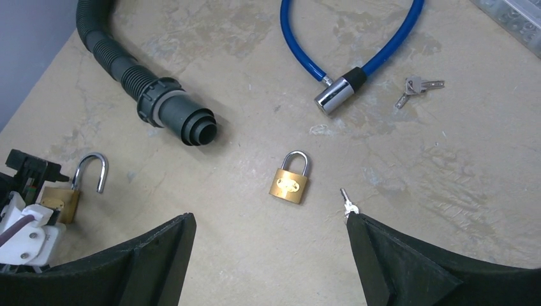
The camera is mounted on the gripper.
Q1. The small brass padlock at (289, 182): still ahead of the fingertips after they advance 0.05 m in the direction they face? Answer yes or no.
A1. yes

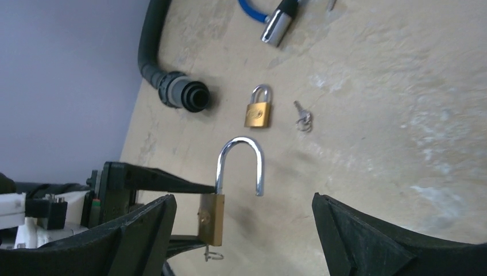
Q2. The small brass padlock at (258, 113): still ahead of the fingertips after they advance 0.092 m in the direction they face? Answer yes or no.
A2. yes

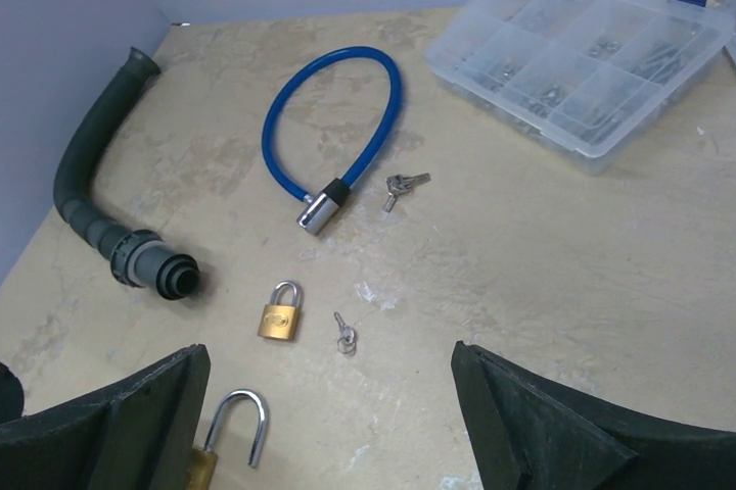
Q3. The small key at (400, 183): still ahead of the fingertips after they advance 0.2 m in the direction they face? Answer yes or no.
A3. yes

